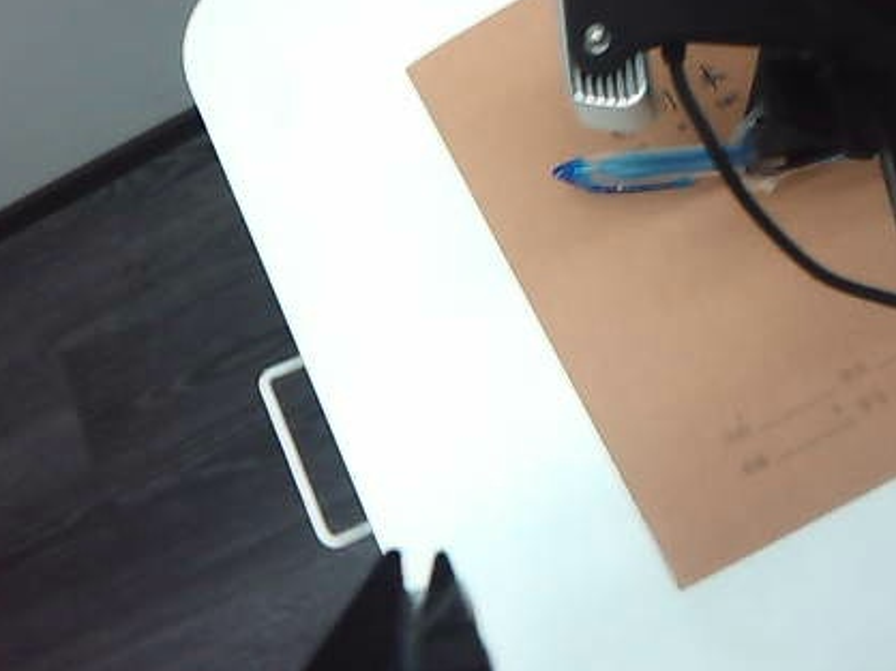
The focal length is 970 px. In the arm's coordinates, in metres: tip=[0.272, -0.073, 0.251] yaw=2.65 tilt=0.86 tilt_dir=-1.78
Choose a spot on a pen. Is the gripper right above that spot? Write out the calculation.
Pen: pixel (667, 166)
Spot straight below the gripper: (715, 539)
Error right in the image ~ -0.009 m
Error up in the image ~ 0.138 m
Image right, in the arm's axes = (cos(yaw), sin(yaw)) = (cos(2.65), sin(2.65)) = (-0.882, 0.472)
Image up, in the arm's axes = (-sin(yaw), cos(yaw)) = (-0.472, -0.882)
Move = error right * image right + error up * image up = -0.009 * (-0.882, 0.472) + 0.138 * (-0.472, -0.882) = (-0.057, -0.126) m
New position = tip + move = (0.272, -0.073) + (-0.057, -0.126) = (0.215, -0.199) m
Length of the move = sqrt((-0.057)**2 + (-0.126)**2) = 0.138 m
Lined up (within 0.02 m)? 0.138 >= 0.02, so no
